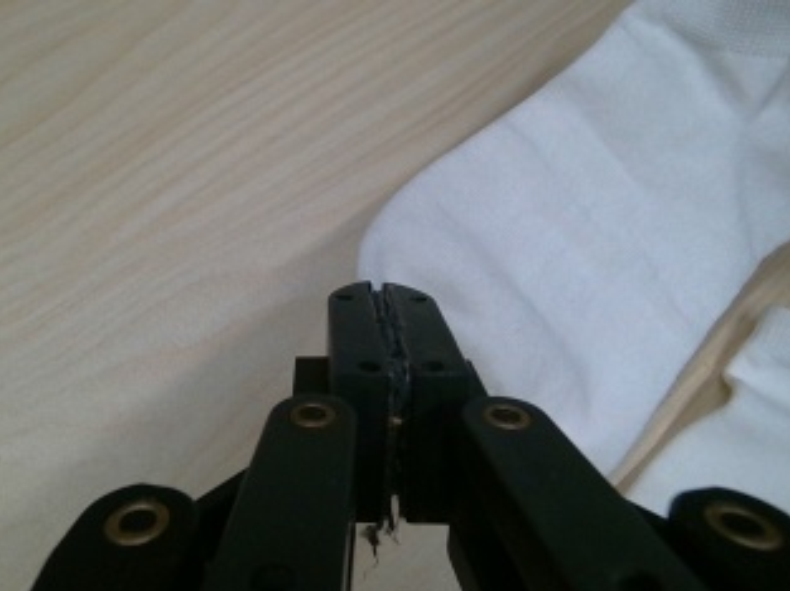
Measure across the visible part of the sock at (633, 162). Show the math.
True span ≈ 9.4 cm
Opposite edges: (548, 83), (752, 272)
Span in pixels = sqrt((752 - 548)^2 + (272 - 83)^2) = 278 px
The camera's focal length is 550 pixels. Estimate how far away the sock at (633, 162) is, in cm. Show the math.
Distance = focal length * true span / span in pixels = 550 * 9.4 / 278 = 18.6 cm
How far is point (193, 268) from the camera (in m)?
0.166
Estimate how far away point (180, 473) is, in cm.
14.4
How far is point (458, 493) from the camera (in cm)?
7.7
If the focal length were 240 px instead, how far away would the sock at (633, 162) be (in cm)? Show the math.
Distance = focal length * true span / span in pixels = 240 * 9.4 / 278 = 8.1 cm
